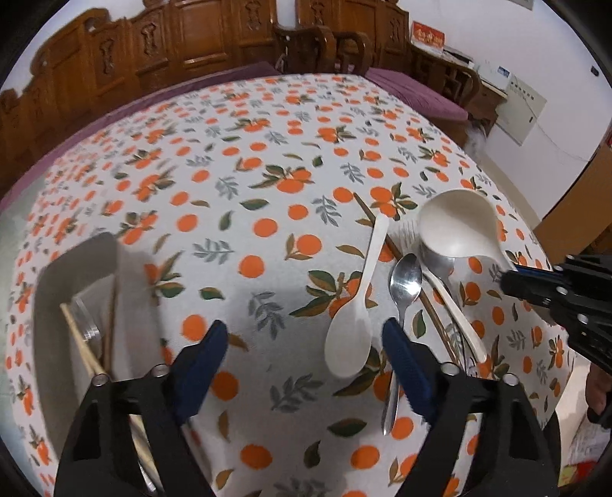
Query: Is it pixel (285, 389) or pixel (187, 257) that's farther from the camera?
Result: pixel (187, 257)
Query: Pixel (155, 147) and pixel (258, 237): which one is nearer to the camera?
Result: pixel (258, 237)
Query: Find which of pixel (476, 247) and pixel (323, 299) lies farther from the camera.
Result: pixel (323, 299)
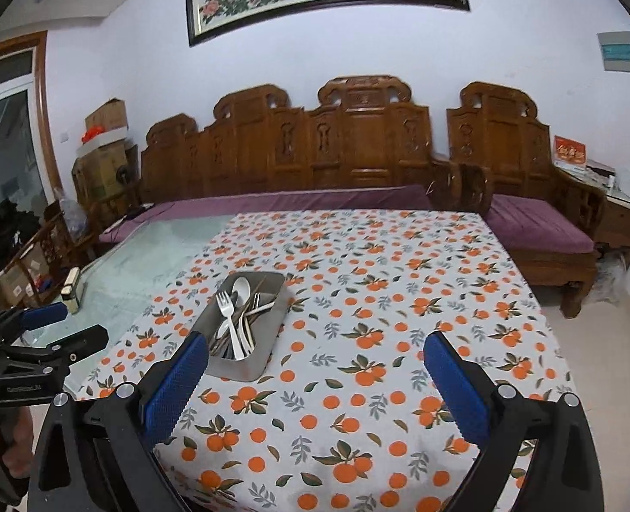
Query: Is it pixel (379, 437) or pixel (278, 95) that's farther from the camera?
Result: pixel (278, 95)
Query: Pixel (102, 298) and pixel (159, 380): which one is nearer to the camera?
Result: pixel (159, 380)
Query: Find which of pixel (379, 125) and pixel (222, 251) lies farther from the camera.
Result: pixel (379, 125)
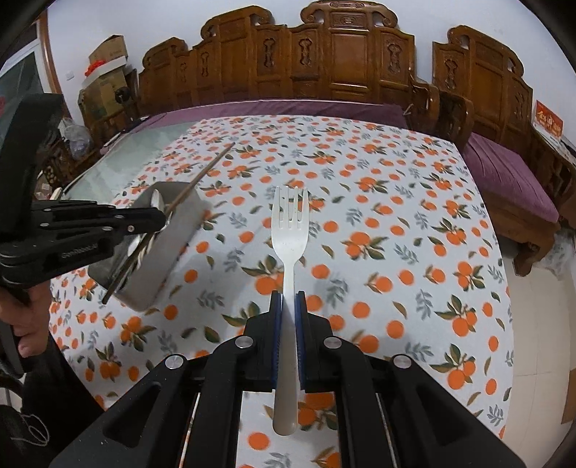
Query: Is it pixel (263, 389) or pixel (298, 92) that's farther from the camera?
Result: pixel (298, 92)
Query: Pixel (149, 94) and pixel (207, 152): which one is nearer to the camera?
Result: pixel (207, 152)
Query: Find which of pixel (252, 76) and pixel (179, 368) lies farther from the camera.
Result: pixel (252, 76)
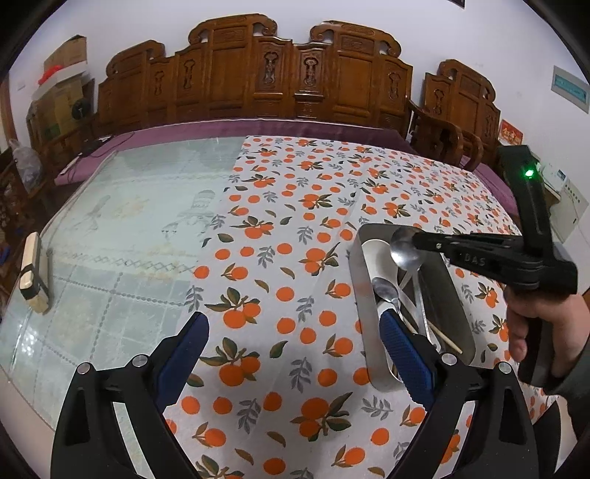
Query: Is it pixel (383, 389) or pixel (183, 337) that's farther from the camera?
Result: pixel (383, 389)
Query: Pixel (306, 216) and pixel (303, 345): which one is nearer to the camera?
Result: pixel (303, 345)
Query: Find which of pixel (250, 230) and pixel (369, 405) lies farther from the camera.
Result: pixel (250, 230)
